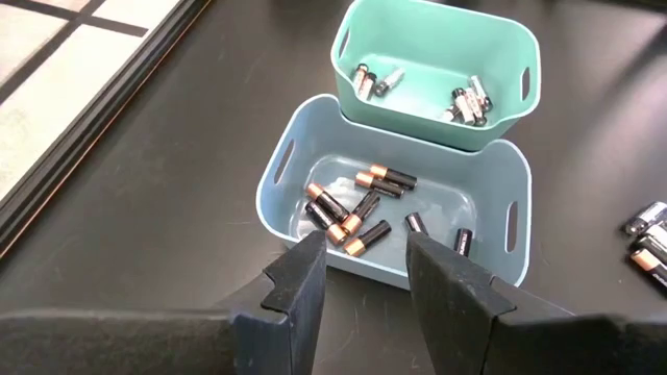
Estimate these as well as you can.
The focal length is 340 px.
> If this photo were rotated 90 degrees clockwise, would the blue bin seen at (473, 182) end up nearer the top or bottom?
bottom
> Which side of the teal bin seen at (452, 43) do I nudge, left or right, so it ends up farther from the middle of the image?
left
